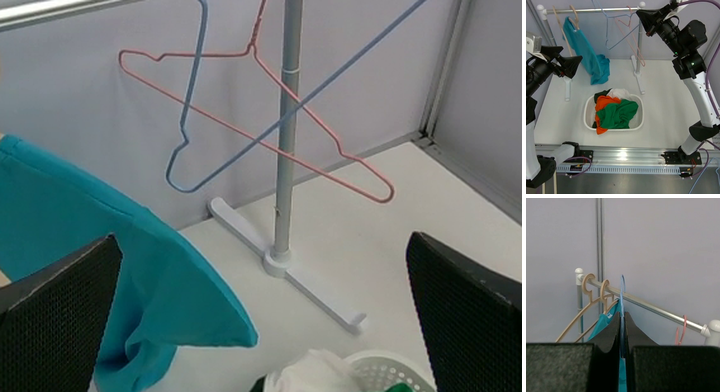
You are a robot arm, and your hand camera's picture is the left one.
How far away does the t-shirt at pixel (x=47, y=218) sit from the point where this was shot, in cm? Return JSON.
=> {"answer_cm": 43.0}
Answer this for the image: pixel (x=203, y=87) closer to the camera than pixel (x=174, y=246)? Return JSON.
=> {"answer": false}
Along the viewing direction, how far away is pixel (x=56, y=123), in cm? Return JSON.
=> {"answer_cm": 67.9}
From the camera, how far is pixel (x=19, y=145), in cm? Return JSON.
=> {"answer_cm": 39.8}
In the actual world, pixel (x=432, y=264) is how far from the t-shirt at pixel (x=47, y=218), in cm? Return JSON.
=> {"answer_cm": 37.9}
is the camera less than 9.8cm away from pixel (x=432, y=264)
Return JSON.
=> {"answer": false}
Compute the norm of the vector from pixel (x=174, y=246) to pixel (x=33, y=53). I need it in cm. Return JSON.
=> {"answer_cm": 37.5}
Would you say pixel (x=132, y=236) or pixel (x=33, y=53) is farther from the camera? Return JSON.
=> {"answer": "pixel (x=33, y=53)"}
